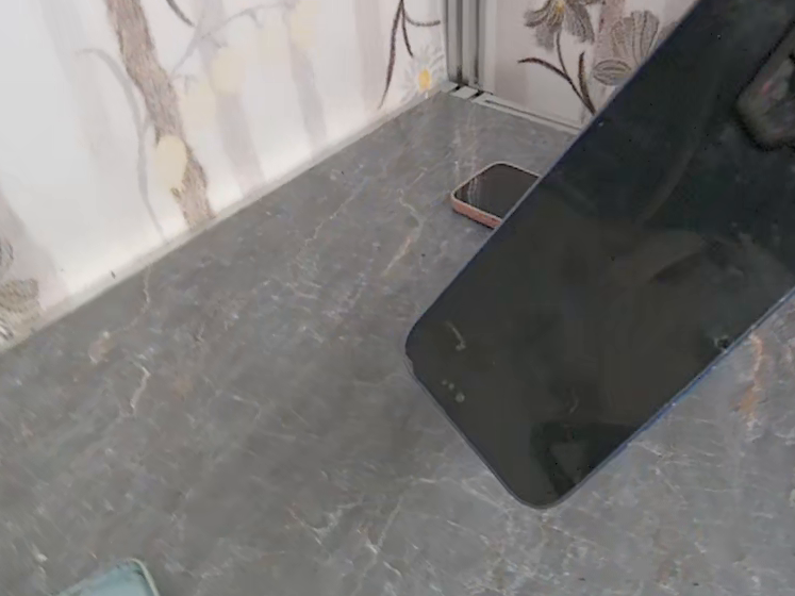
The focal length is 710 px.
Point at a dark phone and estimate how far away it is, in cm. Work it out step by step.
Location: (671, 228)
Edges: (573, 142), (755, 324)
Span in the image = √((755 - 573)² + (324 - 142)²) = 257 px
Actual span ≈ 6.9 cm
Distance = focal length · actual span / span in the image = 710 · 6.9 / 257 = 19.1 cm
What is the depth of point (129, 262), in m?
0.673
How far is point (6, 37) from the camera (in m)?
0.538
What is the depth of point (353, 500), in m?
0.428
